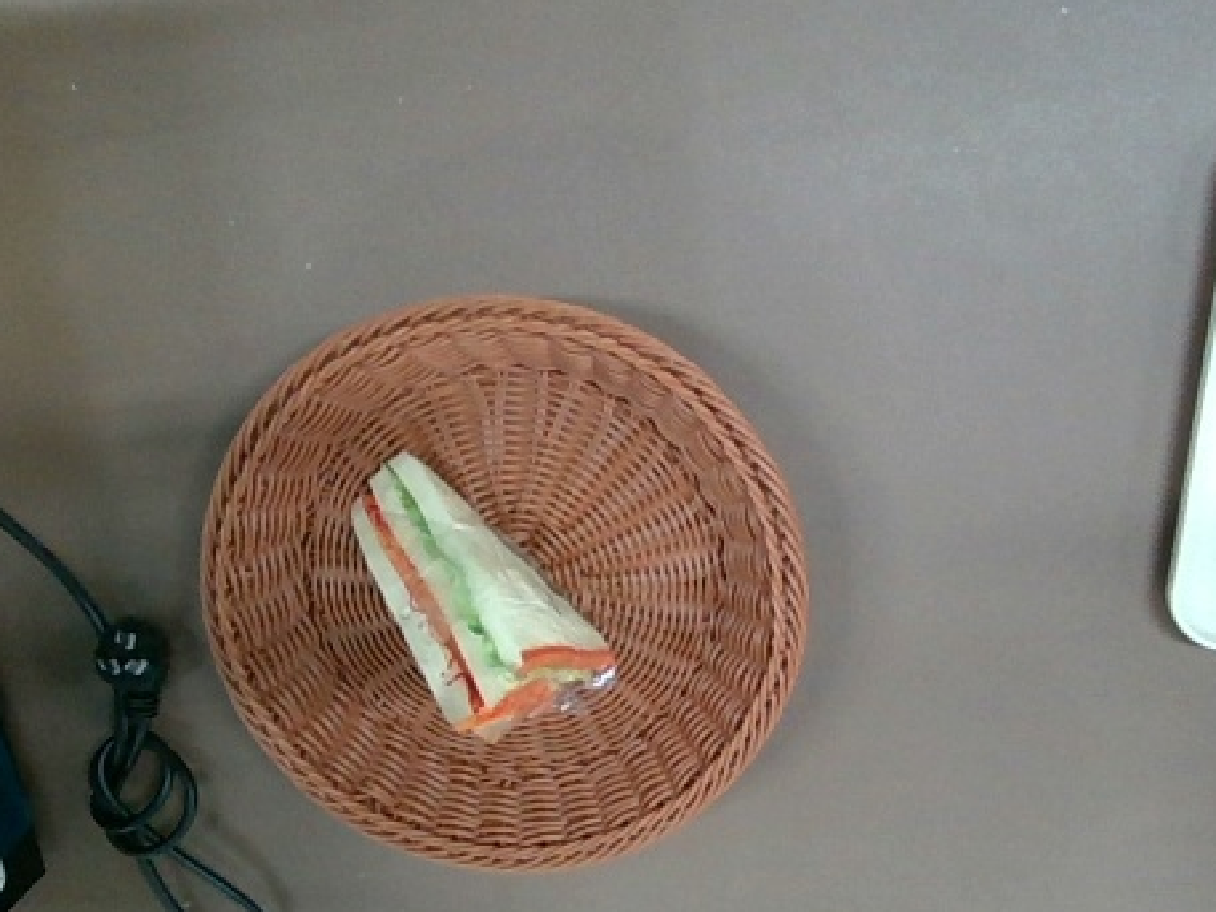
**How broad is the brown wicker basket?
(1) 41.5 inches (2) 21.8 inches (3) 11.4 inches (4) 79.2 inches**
(3)

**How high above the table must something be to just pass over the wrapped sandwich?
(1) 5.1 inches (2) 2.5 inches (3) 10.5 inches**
(1)

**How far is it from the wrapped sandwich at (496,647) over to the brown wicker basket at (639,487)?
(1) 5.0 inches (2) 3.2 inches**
(1)

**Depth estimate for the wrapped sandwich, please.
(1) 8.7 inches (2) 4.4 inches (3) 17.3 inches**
(3)

